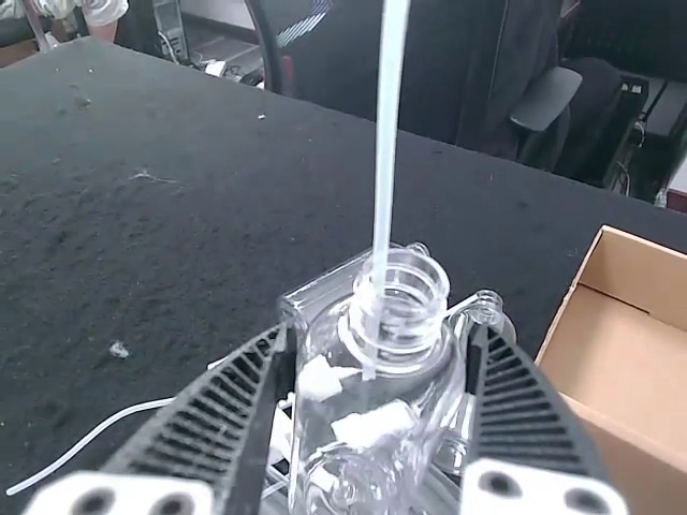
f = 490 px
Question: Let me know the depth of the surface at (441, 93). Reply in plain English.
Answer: The surface at (441, 93) sits 0.767 m from the camera.

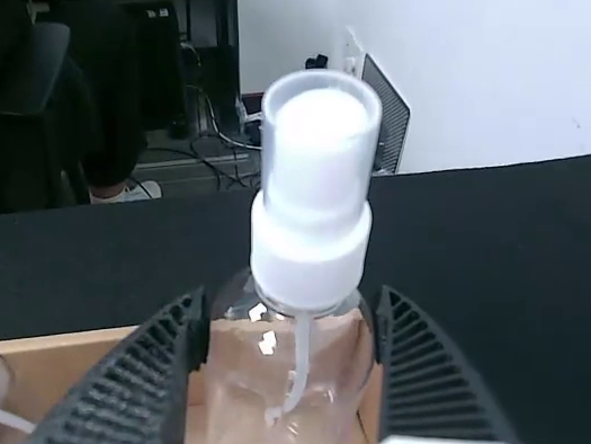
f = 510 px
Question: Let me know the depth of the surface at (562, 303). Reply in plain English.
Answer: The surface at (562, 303) sits 0.250 m from the camera.

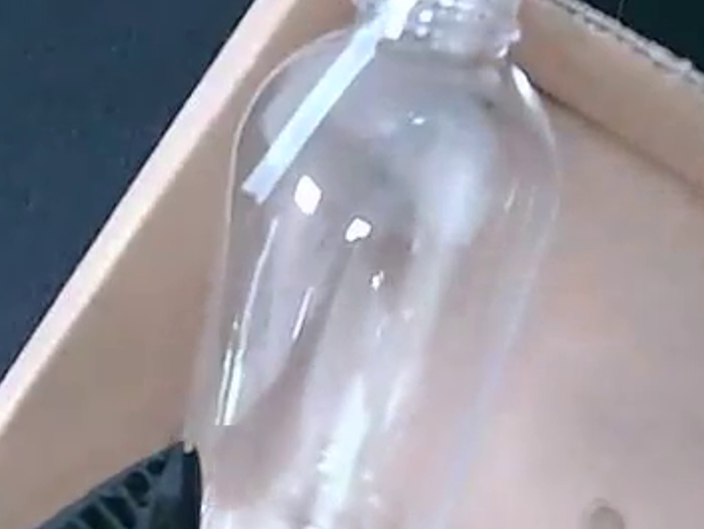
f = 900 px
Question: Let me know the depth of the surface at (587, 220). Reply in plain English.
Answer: The surface at (587, 220) sits 0.157 m from the camera.

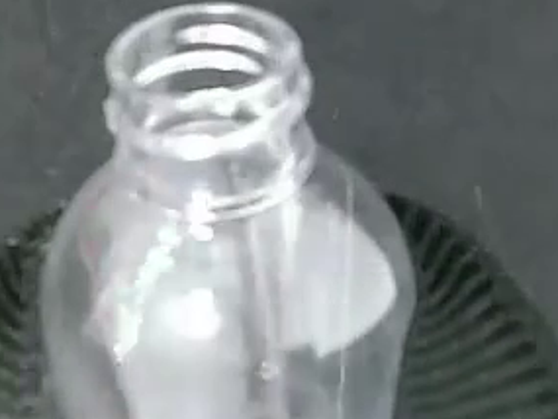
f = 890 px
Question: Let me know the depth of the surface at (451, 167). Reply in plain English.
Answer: The surface at (451, 167) sits 0.169 m from the camera.

